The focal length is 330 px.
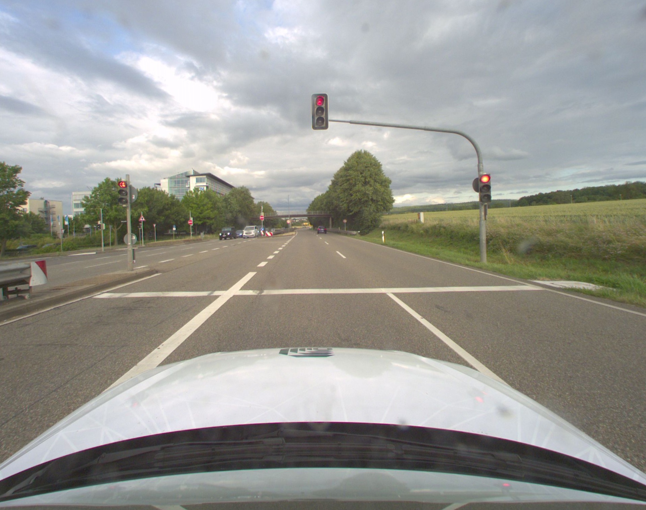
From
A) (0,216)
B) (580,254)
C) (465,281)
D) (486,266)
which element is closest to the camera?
(465,281)

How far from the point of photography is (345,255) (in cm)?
1669

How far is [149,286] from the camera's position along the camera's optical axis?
8.66 metres

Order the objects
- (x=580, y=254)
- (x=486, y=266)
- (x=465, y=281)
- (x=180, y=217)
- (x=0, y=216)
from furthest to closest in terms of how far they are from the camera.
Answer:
(x=180, y=217), (x=0, y=216), (x=580, y=254), (x=486, y=266), (x=465, y=281)

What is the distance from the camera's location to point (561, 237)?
13.6 metres

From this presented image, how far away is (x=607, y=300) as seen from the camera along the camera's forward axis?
666cm

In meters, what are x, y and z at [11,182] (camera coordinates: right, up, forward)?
(-42.77, 9.71, 41.18)

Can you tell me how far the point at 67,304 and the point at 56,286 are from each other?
2.52 metres

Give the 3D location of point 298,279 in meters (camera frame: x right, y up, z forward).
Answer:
(-0.71, -0.68, 9.29)

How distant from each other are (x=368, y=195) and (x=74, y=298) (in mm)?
43631

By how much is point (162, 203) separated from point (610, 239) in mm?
61133

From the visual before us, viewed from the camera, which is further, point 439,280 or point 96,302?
point 439,280

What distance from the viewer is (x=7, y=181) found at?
40.8 metres

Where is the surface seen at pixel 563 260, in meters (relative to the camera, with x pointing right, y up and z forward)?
(8.87, -0.16, 12.77)

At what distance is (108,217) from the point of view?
47.2 metres

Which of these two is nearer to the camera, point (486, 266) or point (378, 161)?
point (486, 266)

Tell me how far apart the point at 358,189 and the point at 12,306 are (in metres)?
45.3

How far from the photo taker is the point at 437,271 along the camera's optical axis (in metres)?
10.6

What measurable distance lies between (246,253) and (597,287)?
15108 millimetres

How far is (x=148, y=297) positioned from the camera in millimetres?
7173

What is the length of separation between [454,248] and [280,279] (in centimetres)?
1510

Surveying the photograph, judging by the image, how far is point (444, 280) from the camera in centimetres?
893

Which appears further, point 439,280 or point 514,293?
point 439,280
